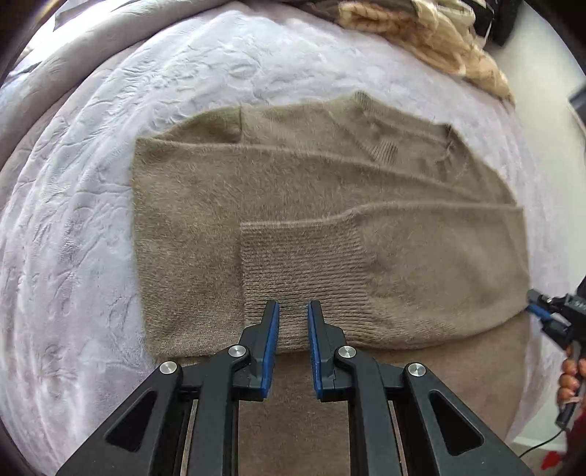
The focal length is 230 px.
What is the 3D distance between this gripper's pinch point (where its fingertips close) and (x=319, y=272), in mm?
38

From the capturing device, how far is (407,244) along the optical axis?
0.591 ft

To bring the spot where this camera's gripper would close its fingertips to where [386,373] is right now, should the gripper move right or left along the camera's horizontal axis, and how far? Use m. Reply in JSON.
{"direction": "right", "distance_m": 0.034}

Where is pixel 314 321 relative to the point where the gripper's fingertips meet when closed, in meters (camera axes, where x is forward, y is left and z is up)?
(-0.027, -0.010, 0.001)

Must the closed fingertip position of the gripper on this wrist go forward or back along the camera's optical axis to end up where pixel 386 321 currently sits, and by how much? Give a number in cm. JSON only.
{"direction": "forward", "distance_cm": 2.9}

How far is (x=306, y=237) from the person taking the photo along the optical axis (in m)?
0.162

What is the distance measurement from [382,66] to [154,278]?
377 mm

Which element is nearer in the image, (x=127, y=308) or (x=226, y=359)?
(x=226, y=359)

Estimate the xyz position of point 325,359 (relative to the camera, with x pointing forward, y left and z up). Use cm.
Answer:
(7.6, -1.1, -4.0)

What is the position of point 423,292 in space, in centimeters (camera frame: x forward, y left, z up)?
(17.5, -11.4, -3.7)

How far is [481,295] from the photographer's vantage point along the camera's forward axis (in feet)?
0.603

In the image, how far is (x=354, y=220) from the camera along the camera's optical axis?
0.563 feet

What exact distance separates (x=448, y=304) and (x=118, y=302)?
0.939ft

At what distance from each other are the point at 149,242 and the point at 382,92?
30.1 cm

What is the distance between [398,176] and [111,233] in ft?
0.856

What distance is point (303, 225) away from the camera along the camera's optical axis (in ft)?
0.534

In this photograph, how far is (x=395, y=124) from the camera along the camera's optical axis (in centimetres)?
20.5

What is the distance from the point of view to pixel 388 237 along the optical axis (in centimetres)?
17.7

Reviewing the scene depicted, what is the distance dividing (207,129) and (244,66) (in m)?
0.117

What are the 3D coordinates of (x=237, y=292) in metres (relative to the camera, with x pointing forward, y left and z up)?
(0.149, 0.039, -0.029)

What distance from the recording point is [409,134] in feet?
0.681

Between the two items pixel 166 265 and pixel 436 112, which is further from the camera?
pixel 436 112

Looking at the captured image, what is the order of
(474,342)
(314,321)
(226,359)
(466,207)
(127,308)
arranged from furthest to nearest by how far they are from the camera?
(466,207), (474,342), (127,308), (314,321), (226,359)

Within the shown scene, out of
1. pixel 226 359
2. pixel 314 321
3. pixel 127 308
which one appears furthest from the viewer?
pixel 127 308

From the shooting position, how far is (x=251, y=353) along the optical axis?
7.8 cm

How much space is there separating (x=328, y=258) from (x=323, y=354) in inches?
3.56

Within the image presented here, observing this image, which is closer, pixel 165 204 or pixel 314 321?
pixel 314 321
